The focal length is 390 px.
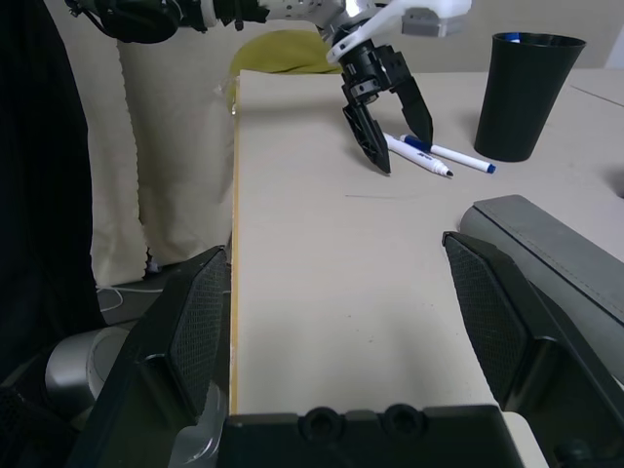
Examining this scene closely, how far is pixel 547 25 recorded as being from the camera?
1.258m

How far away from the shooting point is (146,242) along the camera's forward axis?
4.375 feet

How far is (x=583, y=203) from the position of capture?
351 millimetres

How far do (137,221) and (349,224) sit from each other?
1101mm

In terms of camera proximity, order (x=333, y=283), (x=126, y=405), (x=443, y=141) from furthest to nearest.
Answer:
(x=443, y=141) → (x=333, y=283) → (x=126, y=405)

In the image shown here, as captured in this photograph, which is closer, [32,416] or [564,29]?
[32,416]

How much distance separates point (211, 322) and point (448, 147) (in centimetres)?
41.4

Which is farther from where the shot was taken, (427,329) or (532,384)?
(427,329)

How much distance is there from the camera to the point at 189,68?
1078 mm

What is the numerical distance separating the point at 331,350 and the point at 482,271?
126 millimetres

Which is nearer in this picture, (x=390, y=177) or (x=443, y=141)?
(x=390, y=177)

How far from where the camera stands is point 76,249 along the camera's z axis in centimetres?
63.6

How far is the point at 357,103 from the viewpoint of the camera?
0.375 m

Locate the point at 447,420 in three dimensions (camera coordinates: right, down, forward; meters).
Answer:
(0.023, 0.031, 0.062)

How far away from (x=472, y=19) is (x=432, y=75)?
0.663 meters

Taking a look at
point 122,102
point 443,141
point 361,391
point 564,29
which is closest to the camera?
point 361,391

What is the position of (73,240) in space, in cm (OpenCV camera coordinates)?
(-37.2, 1.0, 60.8)

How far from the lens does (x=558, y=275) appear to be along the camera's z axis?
0.230 metres

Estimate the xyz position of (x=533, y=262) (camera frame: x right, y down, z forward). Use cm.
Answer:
(14.6, 1.9, 24.4)

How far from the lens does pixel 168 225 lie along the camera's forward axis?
1320mm

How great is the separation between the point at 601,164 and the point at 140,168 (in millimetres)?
1158

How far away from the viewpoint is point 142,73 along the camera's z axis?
1.054m

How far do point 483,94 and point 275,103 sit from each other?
0.345 metres
